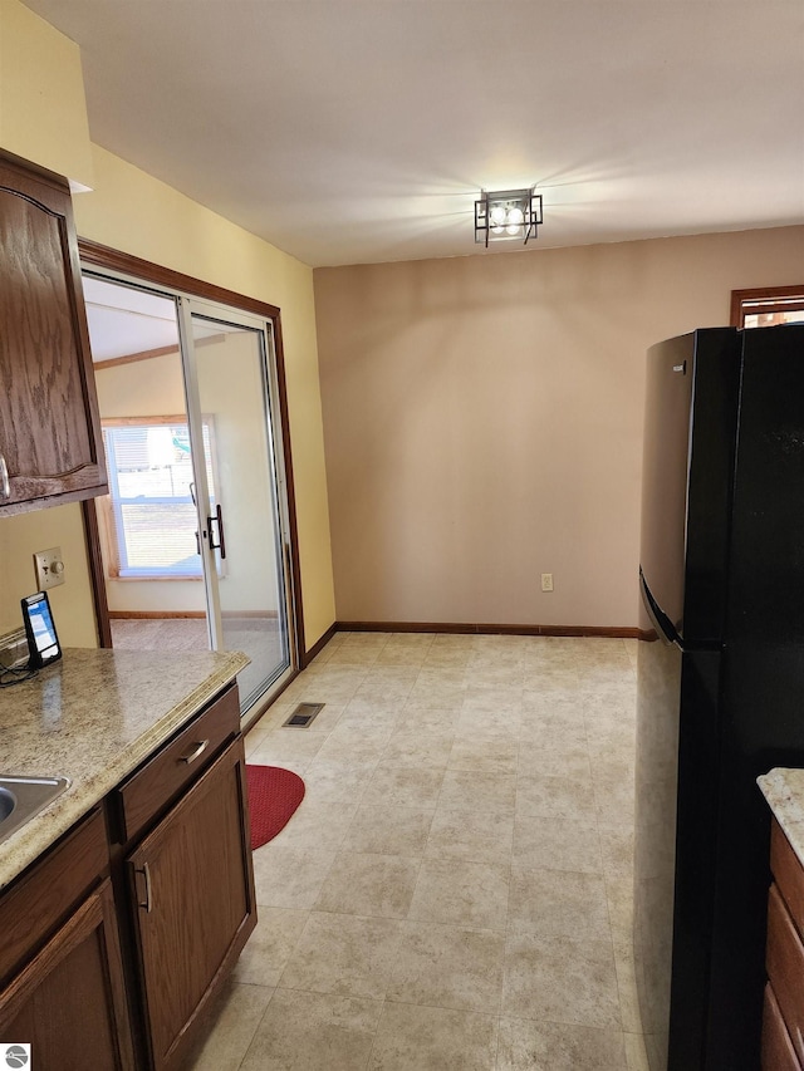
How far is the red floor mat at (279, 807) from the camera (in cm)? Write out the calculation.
Endpoints: (255, 764), (255, 851)
Actual size ≈ 36.0 cm
Size in the image = 851 - 764 = 87 px
Focal length ≈ 660 px
Distance from the camera = focal length * actual size / size in the image = 660 * 36.0 / 87 = 273.1 cm
